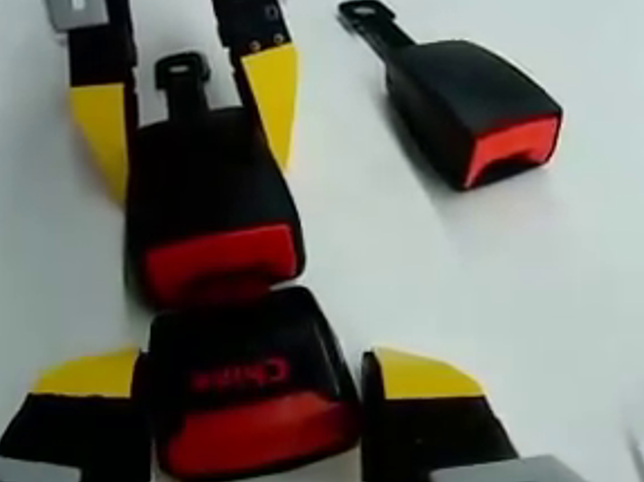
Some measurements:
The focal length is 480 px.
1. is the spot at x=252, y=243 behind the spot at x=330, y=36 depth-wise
no
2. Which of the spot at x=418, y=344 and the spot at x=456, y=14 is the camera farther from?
When the spot at x=418, y=344 and the spot at x=456, y=14 are compared by camera distance, the farther is the spot at x=456, y=14.
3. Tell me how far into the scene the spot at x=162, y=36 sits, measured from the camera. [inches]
The range from the camera to the spot at x=162, y=36 is 10.1 inches.
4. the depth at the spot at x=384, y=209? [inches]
Relative to the camera, the spot at x=384, y=209 sits at a depth of 6.9 inches.
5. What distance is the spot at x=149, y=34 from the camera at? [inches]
In this image, the depth of the spot at x=149, y=34 is roughly 10.2 inches.
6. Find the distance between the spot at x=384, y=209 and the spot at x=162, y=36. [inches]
The distance from the spot at x=384, y=209 to the spot at x=162, y=36 is 7.2 inches.
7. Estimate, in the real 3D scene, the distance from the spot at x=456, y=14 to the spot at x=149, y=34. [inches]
The straight-line distance between the spot at x=456, y=14 and the spot at x=149, y=34 is 7.8 inches.
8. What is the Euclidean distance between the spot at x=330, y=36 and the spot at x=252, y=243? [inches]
A straight line from the spot at x=330, y=36 to the spot at x=252, y=243 would be 6.6 inches long.
